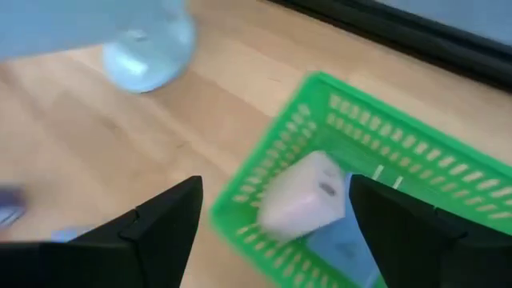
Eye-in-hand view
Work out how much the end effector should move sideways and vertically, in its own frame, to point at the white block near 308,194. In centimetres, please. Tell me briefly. You'd move 1.9 centimetres to the right and 2.2 centimetres down.
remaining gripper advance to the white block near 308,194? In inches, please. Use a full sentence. In the pointing direction, the distance still to close between the jaws and the white block near 308,194 is 1.2 inches.
